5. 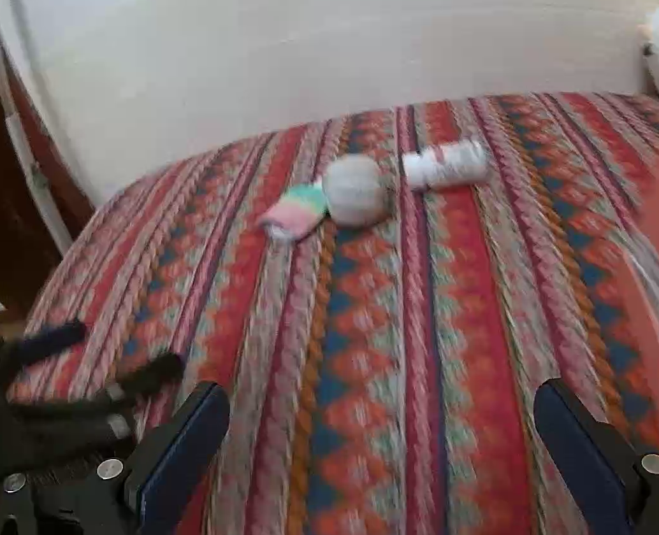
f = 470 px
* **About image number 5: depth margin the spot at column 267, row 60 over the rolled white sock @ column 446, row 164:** 0.215m
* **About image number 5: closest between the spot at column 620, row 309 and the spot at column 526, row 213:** The spot at column 620, row 309
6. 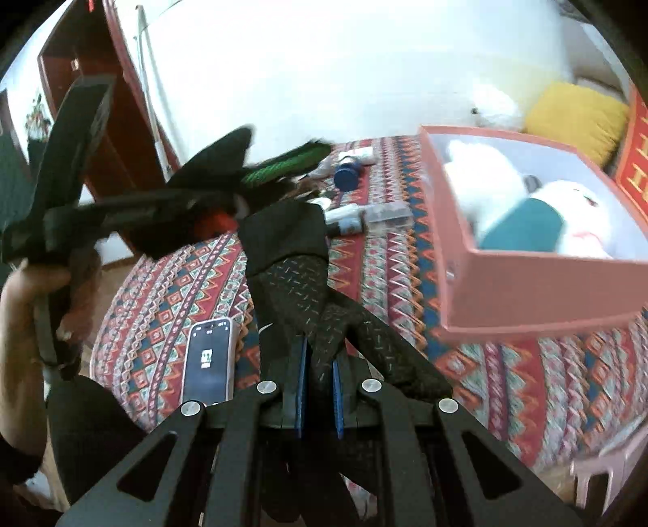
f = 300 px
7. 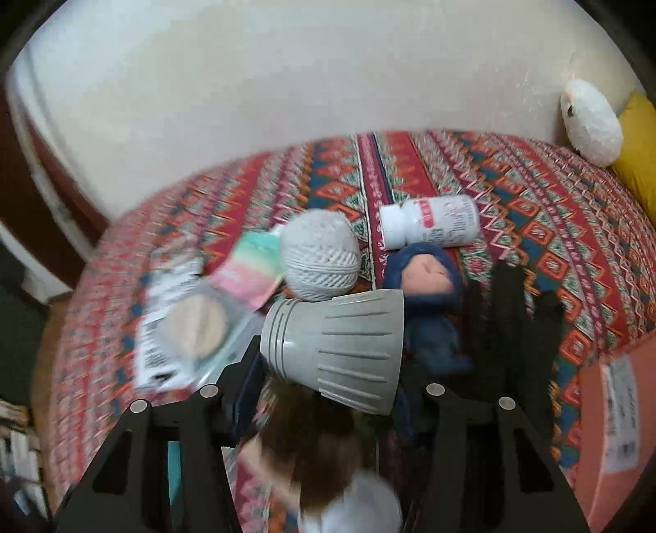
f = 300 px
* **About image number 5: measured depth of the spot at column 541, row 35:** 0.479m
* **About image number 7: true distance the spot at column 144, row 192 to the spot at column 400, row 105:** 0.569m
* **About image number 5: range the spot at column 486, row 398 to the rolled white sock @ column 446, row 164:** 0.232m
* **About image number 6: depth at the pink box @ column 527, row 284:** 0.148m
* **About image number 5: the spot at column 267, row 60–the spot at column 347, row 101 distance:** 0.157m
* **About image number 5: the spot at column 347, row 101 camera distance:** 0.620m
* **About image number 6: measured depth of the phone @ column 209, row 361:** 0.276m
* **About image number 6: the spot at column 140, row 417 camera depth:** 0.251m
